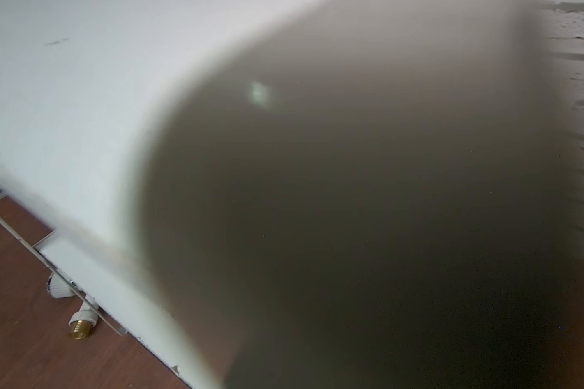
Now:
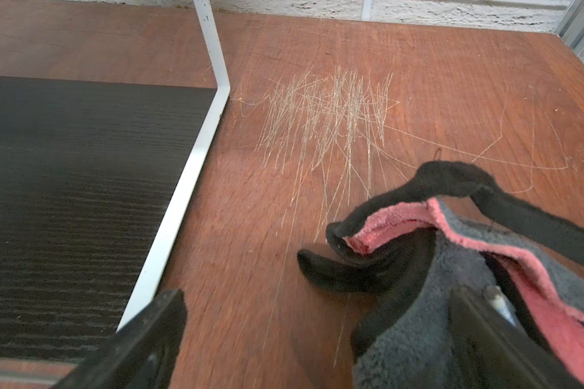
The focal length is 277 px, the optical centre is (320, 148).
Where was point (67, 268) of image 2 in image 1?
out of view
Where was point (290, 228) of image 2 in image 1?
out of view
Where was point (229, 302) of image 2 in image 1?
out of view
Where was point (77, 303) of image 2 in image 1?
out of view
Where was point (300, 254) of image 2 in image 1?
out of view
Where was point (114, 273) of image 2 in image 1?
out of view
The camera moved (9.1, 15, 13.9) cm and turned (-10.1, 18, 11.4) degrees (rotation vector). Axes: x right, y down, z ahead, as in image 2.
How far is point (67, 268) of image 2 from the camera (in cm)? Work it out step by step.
Match in image 1: out of view, so can't triangulate
Depth ≈ 16.3 cm
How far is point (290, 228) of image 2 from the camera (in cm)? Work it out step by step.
Match in image 1: out of view, so can't triangulate
Depth ≈ 18.6 cm
